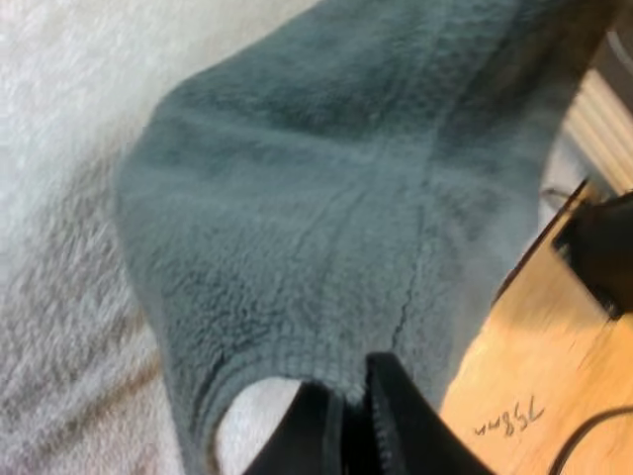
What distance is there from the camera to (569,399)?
47.2cm

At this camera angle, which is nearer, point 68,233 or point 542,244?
point 68,233

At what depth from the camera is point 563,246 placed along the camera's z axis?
49.9cm

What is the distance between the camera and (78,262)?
0.342 m

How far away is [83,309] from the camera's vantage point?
1.108 ft

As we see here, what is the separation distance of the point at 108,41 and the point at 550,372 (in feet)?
1.289

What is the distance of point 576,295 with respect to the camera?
19.61 inches

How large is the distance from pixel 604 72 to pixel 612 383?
27.4cm

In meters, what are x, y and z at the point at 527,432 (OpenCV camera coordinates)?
(0.147, 0.137, 0.449)

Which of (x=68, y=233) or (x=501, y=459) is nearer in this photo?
(x=68, y=233)

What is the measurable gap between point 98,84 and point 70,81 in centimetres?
1.5

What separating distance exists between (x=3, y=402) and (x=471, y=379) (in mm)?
299

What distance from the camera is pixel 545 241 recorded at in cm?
49.6

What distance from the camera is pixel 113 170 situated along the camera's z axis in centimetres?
36.1

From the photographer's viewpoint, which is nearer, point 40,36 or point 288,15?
point 40,36

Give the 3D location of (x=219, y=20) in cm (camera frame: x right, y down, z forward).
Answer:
(-7.5, -15.5, 41.1)

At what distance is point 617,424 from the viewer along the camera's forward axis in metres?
0.489
